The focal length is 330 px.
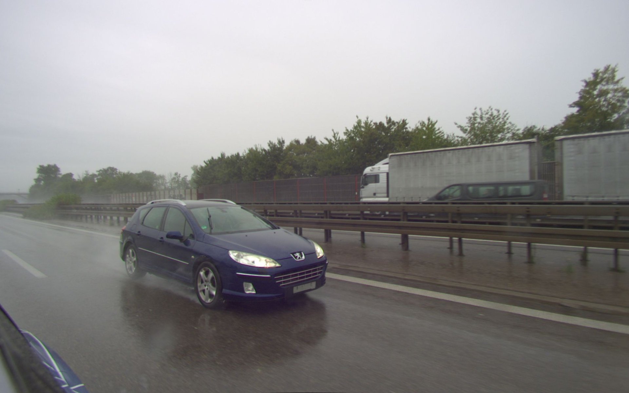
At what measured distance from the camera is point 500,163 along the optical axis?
55.2 feet

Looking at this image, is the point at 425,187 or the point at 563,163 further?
the point at 425,187

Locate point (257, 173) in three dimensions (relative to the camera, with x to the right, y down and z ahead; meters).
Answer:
(-7.26, -2.90, 44.95)

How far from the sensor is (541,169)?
1566 cm

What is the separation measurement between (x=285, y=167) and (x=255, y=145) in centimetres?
827

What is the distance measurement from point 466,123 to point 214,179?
37.4m

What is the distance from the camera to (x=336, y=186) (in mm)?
33872

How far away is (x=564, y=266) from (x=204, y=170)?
172 feet

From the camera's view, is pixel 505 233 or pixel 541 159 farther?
pixel 541 159

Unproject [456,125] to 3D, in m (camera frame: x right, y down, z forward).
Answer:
(13.05, -6.05, 29.14)

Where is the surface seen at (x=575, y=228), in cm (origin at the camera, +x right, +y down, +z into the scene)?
(478, 58, 588)

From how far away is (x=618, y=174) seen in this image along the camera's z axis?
13884 millimetres

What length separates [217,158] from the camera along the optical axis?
54698 mm

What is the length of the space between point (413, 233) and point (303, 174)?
33.4m

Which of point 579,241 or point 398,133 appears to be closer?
point 579,241

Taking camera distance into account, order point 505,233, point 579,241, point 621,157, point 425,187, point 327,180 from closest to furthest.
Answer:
1. point 579,241
2. point 505,233
3. point 621,157
4. point 425,187
5. point 327,180

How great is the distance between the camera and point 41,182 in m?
3.01

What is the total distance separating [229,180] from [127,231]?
40580mm

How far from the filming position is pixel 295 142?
4509 centimetres

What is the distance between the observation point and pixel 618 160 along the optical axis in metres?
13.9

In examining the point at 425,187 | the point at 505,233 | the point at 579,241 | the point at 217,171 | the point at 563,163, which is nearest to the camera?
the point at 579,241

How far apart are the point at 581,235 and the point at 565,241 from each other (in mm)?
254

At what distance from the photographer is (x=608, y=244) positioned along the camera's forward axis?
18.3ft
